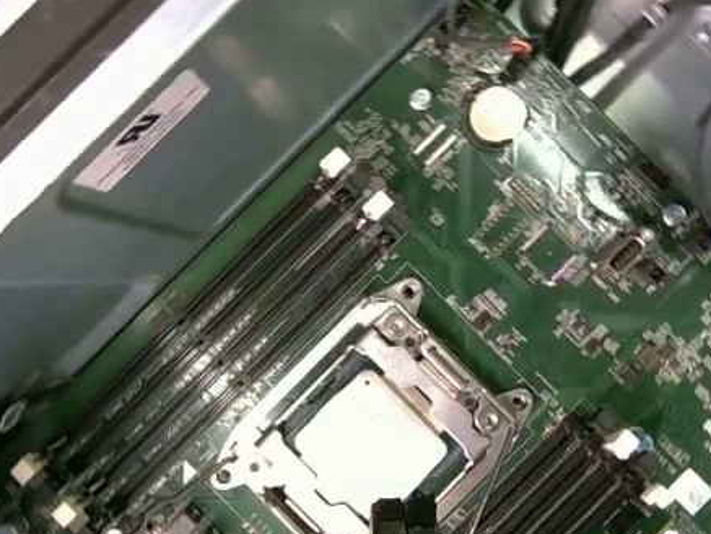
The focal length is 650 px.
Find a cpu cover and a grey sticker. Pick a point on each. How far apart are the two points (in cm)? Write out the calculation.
Cpu cover: pixel (487, 415), depth: about 22.4 cm
Grey sticker: pixel (147, 132), depth: about 12.6 cm
Offset across the image: about 11.8 cm
Depth offset = 22.4 - 12.6 = 9.8 cm
Straight-line distance = sqrt(offset across the image^2 + depth offset^2) = sqrt(11.8^2 + 9.8^2) = 15.3 cm
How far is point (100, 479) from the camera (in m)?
0.23
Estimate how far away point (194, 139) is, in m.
0.15
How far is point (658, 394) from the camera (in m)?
0.23
